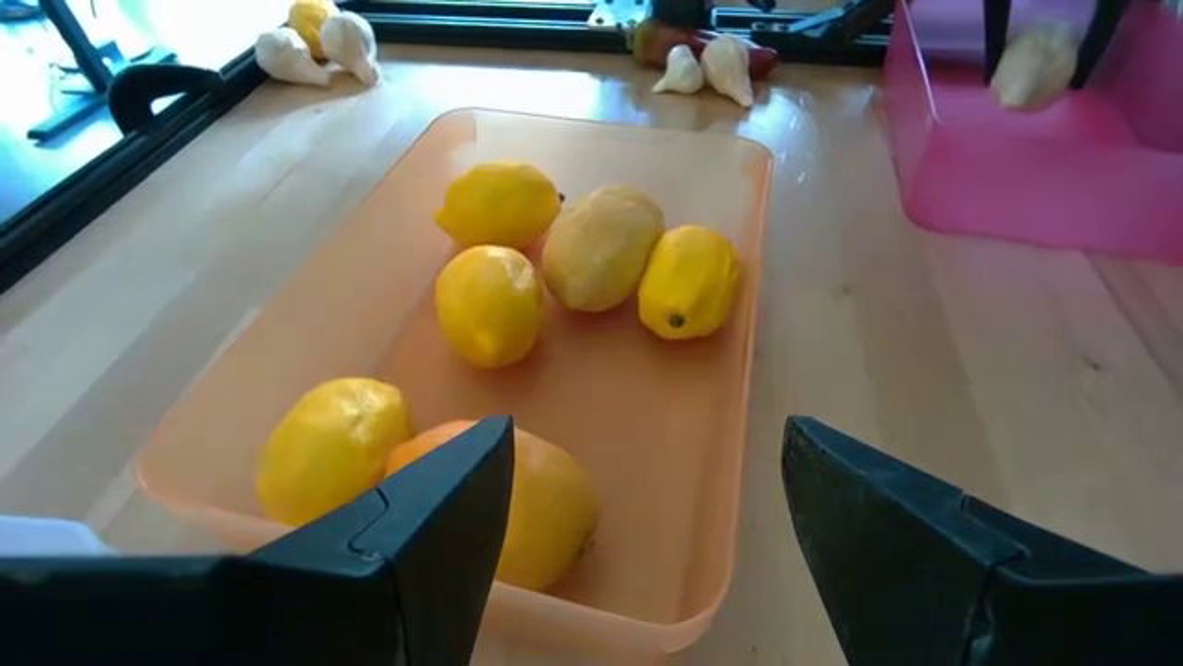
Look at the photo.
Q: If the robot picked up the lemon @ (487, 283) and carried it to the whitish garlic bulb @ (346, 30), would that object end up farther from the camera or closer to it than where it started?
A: Farther.
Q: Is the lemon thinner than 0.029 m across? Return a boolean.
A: False
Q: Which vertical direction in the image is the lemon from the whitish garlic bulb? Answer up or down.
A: Down.
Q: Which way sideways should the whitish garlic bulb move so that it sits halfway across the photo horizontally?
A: Right.
